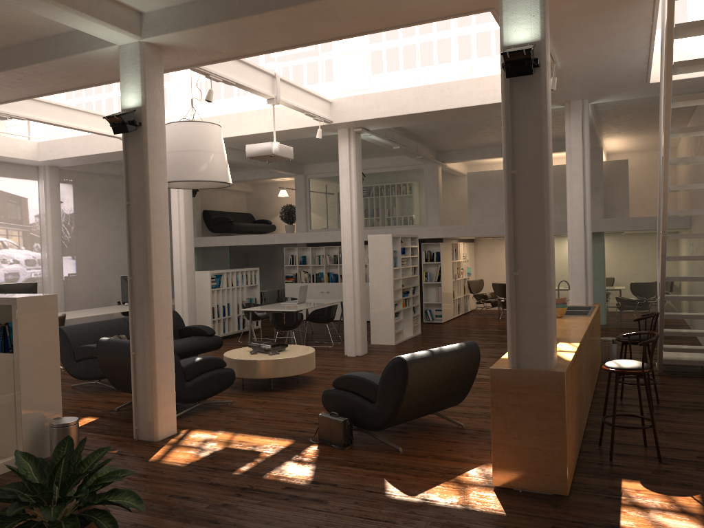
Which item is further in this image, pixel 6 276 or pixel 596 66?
pixel 6 276

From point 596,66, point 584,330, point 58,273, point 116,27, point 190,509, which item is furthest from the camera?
point 58,273

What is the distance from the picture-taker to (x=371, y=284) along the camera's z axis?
1505 cm

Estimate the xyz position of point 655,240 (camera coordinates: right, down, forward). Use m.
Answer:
(8.05, -0.63, 16.17)

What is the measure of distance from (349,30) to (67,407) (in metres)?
7.11

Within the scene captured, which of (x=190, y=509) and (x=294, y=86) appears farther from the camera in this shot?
(x=294, y=86)

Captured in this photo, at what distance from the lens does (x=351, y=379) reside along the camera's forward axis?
7.43 metres

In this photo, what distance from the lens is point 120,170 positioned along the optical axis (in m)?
19.7

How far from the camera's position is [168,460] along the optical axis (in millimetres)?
6931

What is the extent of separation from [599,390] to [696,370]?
2525 mm

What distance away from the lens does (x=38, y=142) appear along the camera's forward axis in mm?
16334

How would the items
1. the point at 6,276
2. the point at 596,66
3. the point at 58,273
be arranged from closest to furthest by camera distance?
the point at 596,66, the point at 6,276, the point at 58,273

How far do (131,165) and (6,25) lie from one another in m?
2.44

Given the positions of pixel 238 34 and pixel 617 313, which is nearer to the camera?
pixel 238 34

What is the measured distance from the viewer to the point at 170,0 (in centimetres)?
716

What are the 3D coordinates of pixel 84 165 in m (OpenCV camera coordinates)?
(-8.09, -2.99, 18.46)

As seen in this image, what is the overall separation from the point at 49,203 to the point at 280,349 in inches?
407

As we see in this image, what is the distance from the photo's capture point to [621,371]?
649 centimetres

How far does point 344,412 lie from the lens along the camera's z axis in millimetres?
7475

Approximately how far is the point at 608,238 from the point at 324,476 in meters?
13.0

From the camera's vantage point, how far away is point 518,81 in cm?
567

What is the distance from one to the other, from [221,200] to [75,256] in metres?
7.68

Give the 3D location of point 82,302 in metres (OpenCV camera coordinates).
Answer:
(-8.26, 1.17, 18.71)
